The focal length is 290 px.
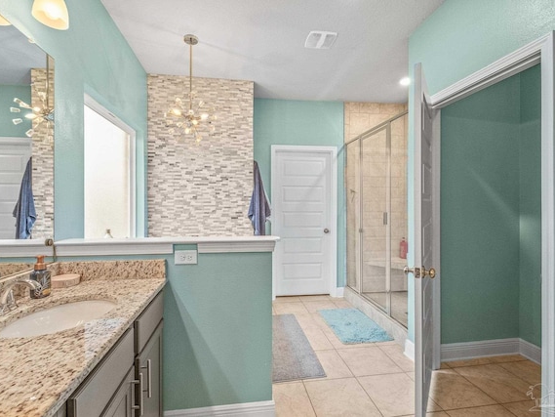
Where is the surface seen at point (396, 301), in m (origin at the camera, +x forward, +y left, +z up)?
(3.03, -1.23, -0.96)

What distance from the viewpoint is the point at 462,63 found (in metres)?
1.97

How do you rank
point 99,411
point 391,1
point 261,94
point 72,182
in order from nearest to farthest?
point 99,411 < point 72,182 < point 391,1 < point 261,94

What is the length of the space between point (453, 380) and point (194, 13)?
344 cm

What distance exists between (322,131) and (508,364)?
3.23 metres

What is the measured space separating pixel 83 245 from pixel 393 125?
3.05 m

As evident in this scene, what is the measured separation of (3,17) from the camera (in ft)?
4.02

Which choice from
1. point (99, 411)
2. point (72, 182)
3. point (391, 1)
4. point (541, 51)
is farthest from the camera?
point (391, 1)

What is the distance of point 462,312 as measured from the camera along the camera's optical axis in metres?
2.46

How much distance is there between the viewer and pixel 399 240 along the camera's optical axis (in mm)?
3240

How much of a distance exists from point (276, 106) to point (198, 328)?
3265 millimetres

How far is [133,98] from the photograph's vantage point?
2817mm

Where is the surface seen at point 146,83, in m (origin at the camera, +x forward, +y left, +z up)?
(3.32, 1.53, 1.46)

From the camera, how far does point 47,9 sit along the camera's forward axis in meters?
1.46

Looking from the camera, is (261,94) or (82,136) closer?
(82,136)

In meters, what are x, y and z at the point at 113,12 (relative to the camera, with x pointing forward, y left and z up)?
(2.22, 1.29, 1.54)

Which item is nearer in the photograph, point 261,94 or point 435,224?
point 435,224

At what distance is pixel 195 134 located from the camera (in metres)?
3.11

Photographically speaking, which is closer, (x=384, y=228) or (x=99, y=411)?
(x=99, y=411)

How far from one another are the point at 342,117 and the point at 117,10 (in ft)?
9.86

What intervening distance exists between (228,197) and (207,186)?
11.5 inches

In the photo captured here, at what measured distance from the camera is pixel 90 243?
153 centimetres

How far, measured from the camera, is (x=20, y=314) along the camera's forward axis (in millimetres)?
1100
